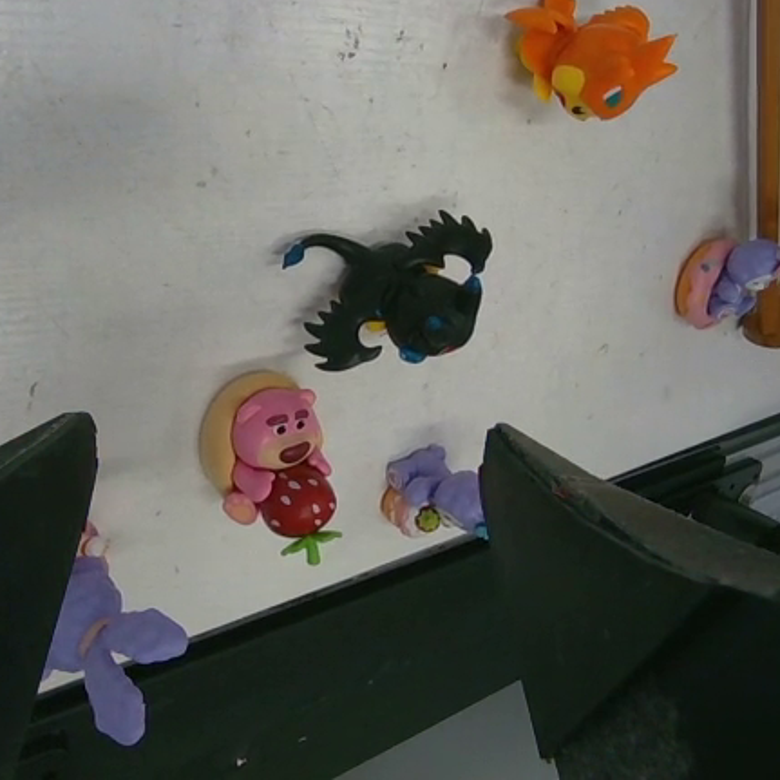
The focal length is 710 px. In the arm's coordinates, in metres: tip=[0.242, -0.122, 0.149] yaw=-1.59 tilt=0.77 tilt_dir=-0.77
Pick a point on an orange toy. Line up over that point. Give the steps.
Orange toy: at (599, 64)
Where the gripper would land: (91, 290)
Error right in the image ≈ 0.202 m
Error up in the image ≈ 0.080 m
Image right, in the arm's axes = (cos(yaw), sin(yaw)) = (cos(-1.59), sin(-1.59)) = (-0.019, -1.000)
Image up, in the arm's axes = (-sin(yaw), cos(yaw)) = (1.000, -0.019)
Move = error right * image right + error up * image up = 0.202 * (-0.019, -1.000) + 0.080 * (1.000, -0.019) = (0.076, -0.204) m
New position = tip + move = (0.242, -0.122) + (0.076, -0.204) = (0.318, -0.326) m
Length of the move = sqrt(0.076^2 + (-0.204)^2) = 0.218 m
Lined up before the move (within 0.02 m)? 0.218 >= 0.02, so no
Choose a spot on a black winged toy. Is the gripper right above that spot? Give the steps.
Black winged toy: at (391, 292)
Where the gripper would land: (91, 290)
Error right in the image ≈ 0.113 m
Error up in the image ≈ -0.010 m
Image right, in the arm's axes = (cos(yaw), sin(yaw)) = (cos(-1.59), sin(-1.59)) = (-0.019, -1.000)
Image up, in the arm's axes = (-sin(yaw), cos(yaw)) = (1.000, -0.019)
Move = error right * image right + error up * image up = 0.113 * (-0.019, -1.000) + (-0.010) * (1.000, -0.019) = (-0.012, -0.113) m
New position = tip + move = (0.242, -0.122) + (-0.012, -0.113) = (0.230, -0.235) m
Length of the move = sqrt((-0.012)^2 + (-0.113)^2) = 0.114 m
Lined up (within 0.02 m)? 0.114 >= 0.02, so no
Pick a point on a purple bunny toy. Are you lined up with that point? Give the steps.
Purple bunny toy: at (93, 627)
Where the gripper would land: (91, 290)
Error right in the image ≈ -0.026 m
Error up in the image ≈ -0.101 m
Image right, in the arm's axes = (cos(yaw), sin(yaw)) = (cos(-1.59), sin(-1.59)) = (-0.019, -1.000)
Image up, in the arm's axes = (-sin(yaw), cos(yaw)) = (1.000, -0.019)
Move = error right * image right + error up * image up = -0.026 * (-0.019, -1.000) + (-0.101) * (1.000, -0.019) = (-0.101, 0.028) m
New position = tip + move = (0.242, -0.122) + (-0.101, 0.028) = (0.141, -0.094) m
Length of the move = sqrt((-0.101)^2 + 0.028^2) = 0.105 m
Lined up (within 0.02 m)? 0.105 >= 0.02, so no
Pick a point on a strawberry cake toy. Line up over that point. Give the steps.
Strawberry cake toy: at (263, 437)
Where the gripper would land: (91, 290)
Error right in the image ≈ 0.053 m
Error up in the image ≈ -0.060 m
Image right, in the arm's axes = (cos(yaw), sin(yaw)) = (cos(-1.59), sin(-1.59)) = (-0.019, -1.000)
Image up, in the arm's axes = (-sin(yaw), cos(yaw)) = (1.000, -0.019)
Move = error right * image right + error up * image up = 0.053 * (-0.019, -1.000) + (-0.060) * (1.000, -0.019) = (-0.061, -0.052) m
New position = tip + move = (0.242, -0.122) + (-0.061, -0.052) = (0.181, -0.174) m
Length of the move = sqrt((-0.061)^2 + (-0.052)^2) = 0.080 m
Lined up before the move (within 0.02 m)? 0.080 >= 0.02, so no
